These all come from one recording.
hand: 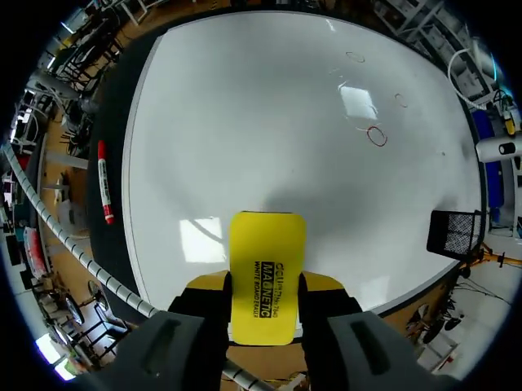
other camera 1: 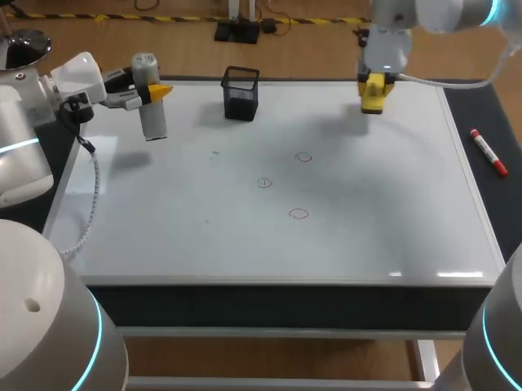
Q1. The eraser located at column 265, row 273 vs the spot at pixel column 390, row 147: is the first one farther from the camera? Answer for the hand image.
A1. no

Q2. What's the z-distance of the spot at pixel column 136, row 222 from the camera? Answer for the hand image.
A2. 0.182 metres

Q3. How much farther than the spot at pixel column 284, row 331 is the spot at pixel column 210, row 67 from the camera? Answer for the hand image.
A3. 0.084 metres

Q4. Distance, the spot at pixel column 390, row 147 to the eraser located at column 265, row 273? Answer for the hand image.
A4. 0.232 metres

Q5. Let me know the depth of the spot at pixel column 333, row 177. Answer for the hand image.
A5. 0.186 metres

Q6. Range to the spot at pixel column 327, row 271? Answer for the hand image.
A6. 0.184 metres

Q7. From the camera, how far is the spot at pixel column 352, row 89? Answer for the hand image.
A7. 0.188 metres

